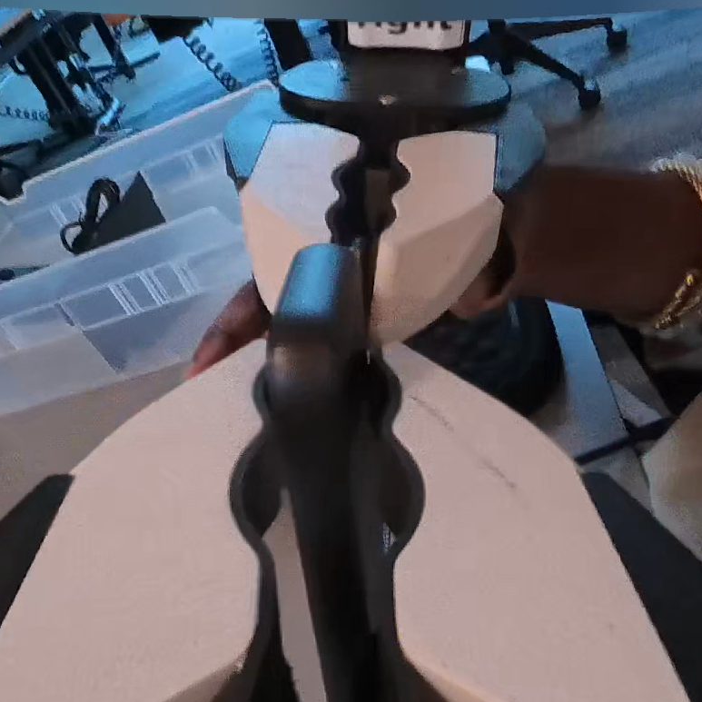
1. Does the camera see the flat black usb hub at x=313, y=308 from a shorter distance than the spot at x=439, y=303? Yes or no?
Yes
